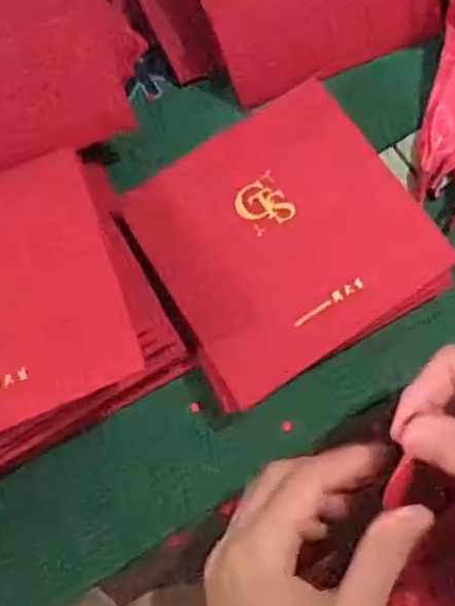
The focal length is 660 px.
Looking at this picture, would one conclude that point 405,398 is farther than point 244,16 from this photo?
No

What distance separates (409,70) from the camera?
414 millimetres

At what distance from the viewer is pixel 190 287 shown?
1.188 feet

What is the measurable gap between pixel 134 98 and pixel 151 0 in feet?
0.202

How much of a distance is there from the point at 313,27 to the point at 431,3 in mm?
76

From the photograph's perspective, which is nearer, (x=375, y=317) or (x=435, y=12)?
(x=375, y=317)

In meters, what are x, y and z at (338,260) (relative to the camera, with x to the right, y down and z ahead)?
(0.060, -0.023, 0.356)

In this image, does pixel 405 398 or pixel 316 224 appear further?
pixel 316 224

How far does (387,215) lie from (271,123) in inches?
3.41

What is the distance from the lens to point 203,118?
41.6cm

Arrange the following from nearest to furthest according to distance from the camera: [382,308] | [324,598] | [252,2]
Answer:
[324,598]
[382,308]
[252,2]

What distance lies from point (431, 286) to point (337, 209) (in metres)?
0.066

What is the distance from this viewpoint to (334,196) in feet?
1.190

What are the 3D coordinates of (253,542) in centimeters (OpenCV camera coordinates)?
(1.1, 9.9, 28.6)

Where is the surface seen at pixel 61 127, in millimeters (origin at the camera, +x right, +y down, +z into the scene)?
(-91, -97, 369)

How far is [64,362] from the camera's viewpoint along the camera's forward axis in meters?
0.350

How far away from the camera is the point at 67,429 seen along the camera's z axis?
35.9cm

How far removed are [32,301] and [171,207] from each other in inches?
3.48

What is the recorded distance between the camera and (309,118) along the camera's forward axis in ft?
1.224

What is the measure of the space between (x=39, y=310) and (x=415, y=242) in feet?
0.656

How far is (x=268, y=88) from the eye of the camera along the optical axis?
0.413 metres

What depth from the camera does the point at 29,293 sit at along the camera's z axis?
0.352m

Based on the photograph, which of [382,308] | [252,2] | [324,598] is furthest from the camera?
[252,2]
